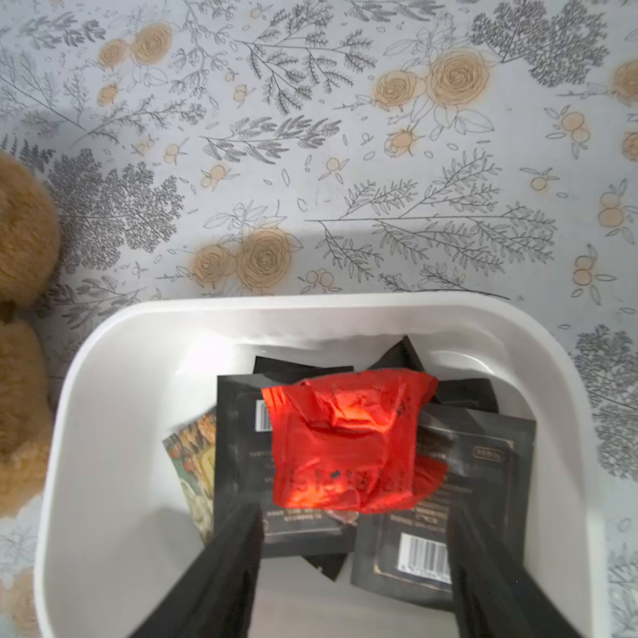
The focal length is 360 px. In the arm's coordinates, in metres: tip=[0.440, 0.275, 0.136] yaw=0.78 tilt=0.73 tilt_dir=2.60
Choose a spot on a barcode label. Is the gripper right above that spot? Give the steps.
Barcode label: pixel (421, 554)
Going straight down, the gripper lands at: (389, 480)
Gap right in the picture ≈ 0.011 m
Gap up in the picture ≈ -0.034 m
Picture right, in the arm's axes = (cos(yaw), sin(yaw)) = (cos(0.78), sin(0.78)) = (0.711, 0.703)
Picture up, in the arm's axes = (-sin(yaw), cos(yaw)) = (-0.703, 0.711)
Move = gap right × picture right + gap up × picture up = 0.011 × (0.711, 0.703) + (-0.034) × (-0.703, 0.711) = (0.032, -0.016) m
New position = tip + move = (0.440, 0.275) + (0.032, -0.016) = (0.472, 0.259) m
Length of the move = √(0.032² + (-0.016)²) = 0.036 m
Lined up (within 0.02 m)? 0.036 ≥ 0.02, so no
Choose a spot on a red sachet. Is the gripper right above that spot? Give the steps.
Red sachet: pixel (343, 419)
Going straight down, the gripper lands at: (389, 480)
Gap right in the picture ≈ -0.023 m
Gap up in the picture ≈ 0.024 m
Picture right, in the arm's axes = (cos(yaw), sin(yaw)) = (cos(0.78), sin(0.78)) = (0.711, 0.703)
Picture up, in the arm's axes = (-sin(yaw), cos(yaw)) = (-0.703, 0.711)
Move = gap right × picture right + gap up × picture up = -0.023 × (0.711, 0.703) + 0.024 × (-0.703, 0.711) = (-0.033, 0.001) m
New position = tip + move = (0.440, 0.275) + (-0.033, 0.001) = (0.407, 0.276) m
Length of the move = √((-0.033)² + 0.001²) = 0.033 m
Lined up (within 0.02 m)? 0.033 ≥ 0.02, so no
